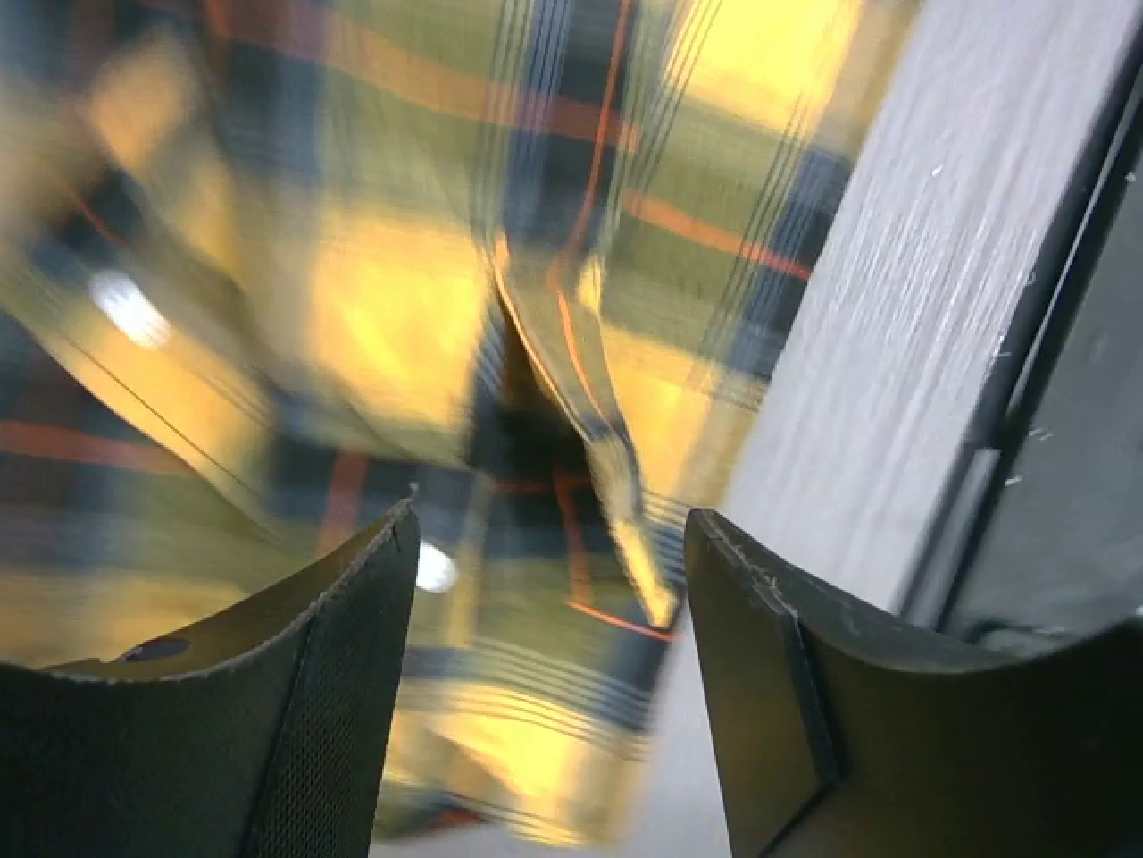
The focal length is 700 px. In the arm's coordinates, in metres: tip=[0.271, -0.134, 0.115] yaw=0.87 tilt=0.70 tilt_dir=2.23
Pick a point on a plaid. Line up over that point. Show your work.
Plaid: pixel (474, 251)
Going straight down, the gripper lands at: (519, 446)
Offset right in the picture ≈ -0.013 m
Offset up in the picture ≈ 0.059 m
Picture right, in the arm's axes = (cos(yaw), sin(yaw)) = (cos(0.87), sin(0.87)) = (0.645, 0.764)
Picture up, in the arm's axes = (-sin(yaw), cos(yaw)) = (-0.764, 0.645)
Move = offset right × picture right + offset up × picture up = -0.013 × (0.645, 0.764) + 0.059 × (-0.764, 0.645) = (-0.053, 0.028) m
Target = tip + move = (0.271, -0.134) + (-0.053, 0.028) = (0.218, -0.106) m
Distance to move = √((-0.053)² + 0.028²) = 0.060 m
Already lined up (within 0.02 m)? 0.060 ≥ 0.02, so no
